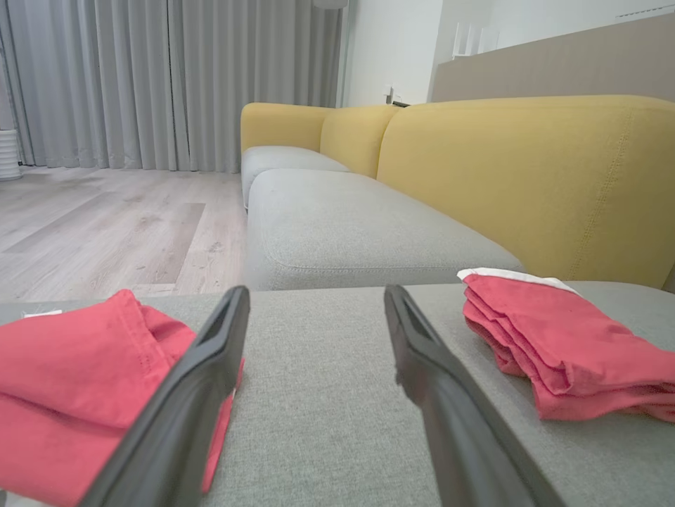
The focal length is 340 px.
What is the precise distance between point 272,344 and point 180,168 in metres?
3.571

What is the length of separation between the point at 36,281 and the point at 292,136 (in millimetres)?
2062

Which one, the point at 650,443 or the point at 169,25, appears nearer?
the point at 650,443

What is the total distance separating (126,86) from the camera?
302.6 cm

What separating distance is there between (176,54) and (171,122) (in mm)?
588

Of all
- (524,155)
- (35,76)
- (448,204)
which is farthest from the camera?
(35,76)

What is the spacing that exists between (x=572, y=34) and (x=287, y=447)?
1392 mm

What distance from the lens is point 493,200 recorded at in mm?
926

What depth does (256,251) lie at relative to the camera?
2.324ft

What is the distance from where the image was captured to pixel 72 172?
9.397 feet

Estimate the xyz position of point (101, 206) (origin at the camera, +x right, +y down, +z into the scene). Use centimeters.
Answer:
(-143.0, -28.7, 198.7)

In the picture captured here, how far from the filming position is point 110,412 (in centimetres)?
18.5

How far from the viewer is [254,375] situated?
0.855 ft

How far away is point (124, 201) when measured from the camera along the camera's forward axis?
7.075ft

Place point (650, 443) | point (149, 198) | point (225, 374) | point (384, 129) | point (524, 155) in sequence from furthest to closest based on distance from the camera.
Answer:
point (149, 198) → point (384, 129) → point (524, 155) → point (650, 443) → point (225, 374)

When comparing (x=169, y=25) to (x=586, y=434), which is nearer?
(x=586, y=434)

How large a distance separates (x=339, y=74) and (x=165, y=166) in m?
1.942

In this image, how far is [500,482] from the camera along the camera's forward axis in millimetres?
53

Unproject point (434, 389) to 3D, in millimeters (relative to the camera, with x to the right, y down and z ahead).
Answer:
(20, 29, 73)

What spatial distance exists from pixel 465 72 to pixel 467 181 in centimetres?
83.3

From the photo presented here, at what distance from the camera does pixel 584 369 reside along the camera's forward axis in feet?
0.751

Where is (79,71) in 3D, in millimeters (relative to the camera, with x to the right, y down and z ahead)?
(-2282, -1622, 2890)

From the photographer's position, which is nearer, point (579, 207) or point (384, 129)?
point (579, 207)
